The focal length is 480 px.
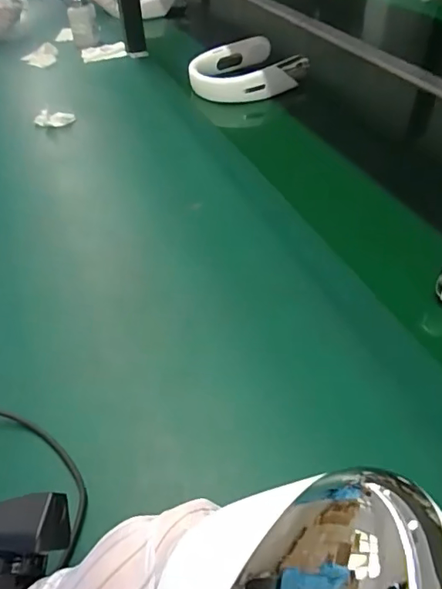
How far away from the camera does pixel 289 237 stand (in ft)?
1.913

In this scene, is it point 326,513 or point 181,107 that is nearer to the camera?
point 326,513

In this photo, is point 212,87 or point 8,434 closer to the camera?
point 8,434

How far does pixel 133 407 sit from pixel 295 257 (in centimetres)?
25.1

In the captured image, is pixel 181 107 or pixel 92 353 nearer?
pixel 92 353

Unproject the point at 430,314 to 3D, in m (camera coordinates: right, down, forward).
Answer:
(0.224, 0.020, 0.526)

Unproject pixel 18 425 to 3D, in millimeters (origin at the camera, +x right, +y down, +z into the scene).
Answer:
(-172, 110, 410)

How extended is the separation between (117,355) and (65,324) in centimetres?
7.7

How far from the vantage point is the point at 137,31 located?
112.1 centimetres

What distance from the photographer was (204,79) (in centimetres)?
88.2

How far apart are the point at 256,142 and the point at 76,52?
21.60 inches

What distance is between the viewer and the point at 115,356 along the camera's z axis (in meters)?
0.469

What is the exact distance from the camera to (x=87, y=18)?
3.645ft

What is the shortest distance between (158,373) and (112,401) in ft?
0.165

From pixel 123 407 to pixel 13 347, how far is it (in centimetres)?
13.6

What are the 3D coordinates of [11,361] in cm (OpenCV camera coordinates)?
(-19.8, 6.3, 45.5)

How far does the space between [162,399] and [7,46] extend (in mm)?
1228

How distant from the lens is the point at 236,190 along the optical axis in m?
0.667

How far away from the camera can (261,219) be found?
61.4 centimetres

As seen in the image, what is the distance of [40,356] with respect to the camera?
46.4 centimetres

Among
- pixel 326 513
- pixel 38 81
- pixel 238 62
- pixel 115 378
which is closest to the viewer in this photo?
pixel 326 513

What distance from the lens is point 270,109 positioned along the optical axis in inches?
35.73

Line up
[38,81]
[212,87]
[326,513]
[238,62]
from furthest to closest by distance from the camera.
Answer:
[38,81] → [238,62] → [212,87] → [326,513]
